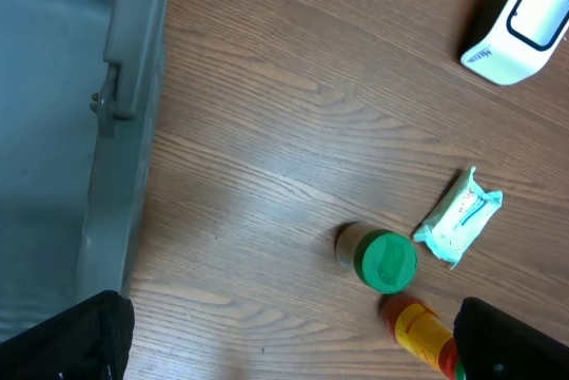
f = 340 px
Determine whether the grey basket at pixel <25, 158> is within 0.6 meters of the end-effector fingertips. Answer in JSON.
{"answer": true}
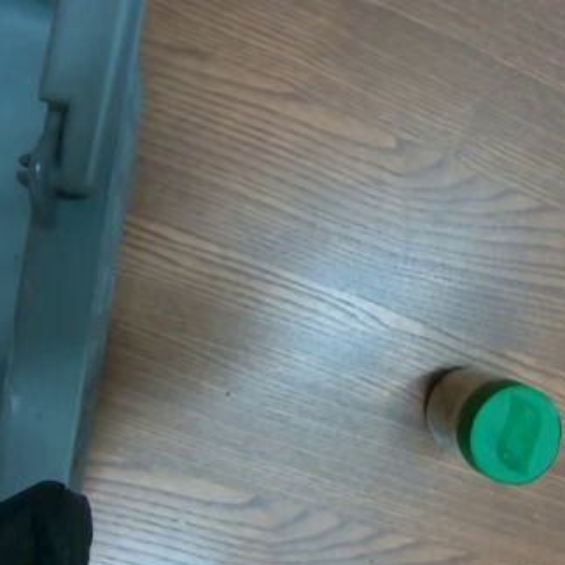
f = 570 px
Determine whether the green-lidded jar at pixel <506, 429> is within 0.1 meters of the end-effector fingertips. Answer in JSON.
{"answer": false}
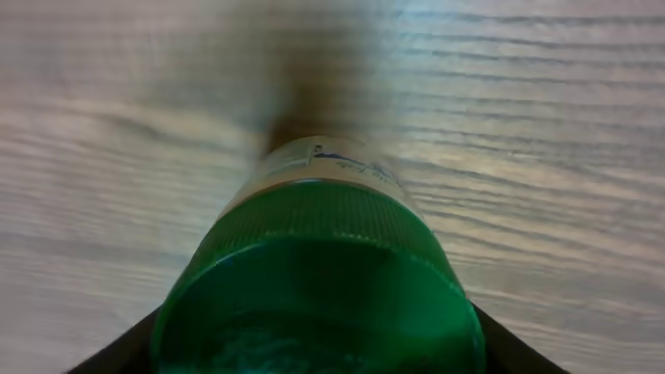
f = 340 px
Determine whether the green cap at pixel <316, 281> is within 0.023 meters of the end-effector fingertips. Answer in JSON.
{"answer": false}
